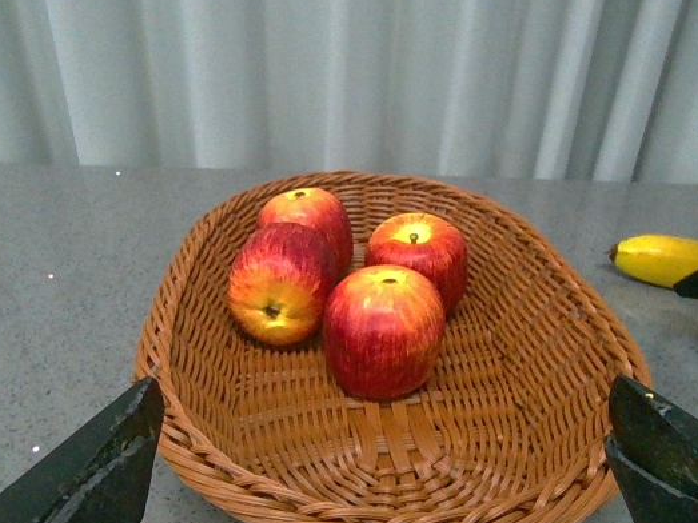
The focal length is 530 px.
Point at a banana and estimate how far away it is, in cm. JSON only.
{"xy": [657, 259], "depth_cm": 42.9}
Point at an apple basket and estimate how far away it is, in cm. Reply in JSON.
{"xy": [414, 488], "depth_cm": 24.6}
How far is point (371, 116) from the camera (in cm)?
64.6
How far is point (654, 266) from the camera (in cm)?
43.1
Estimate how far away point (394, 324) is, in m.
0.27
